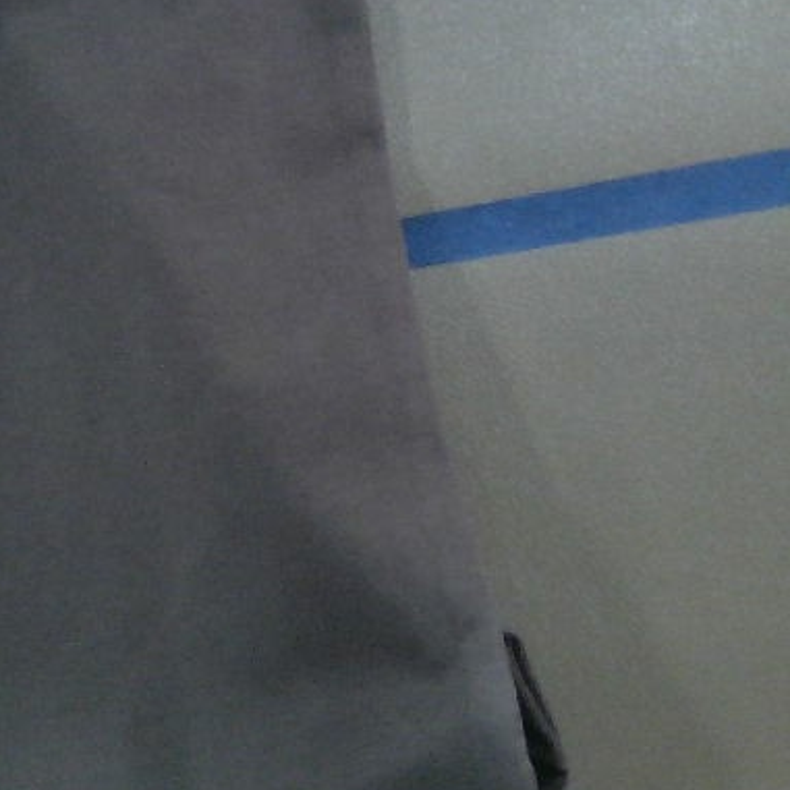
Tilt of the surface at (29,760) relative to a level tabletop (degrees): 6 degrees
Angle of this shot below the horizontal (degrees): 81 degrees
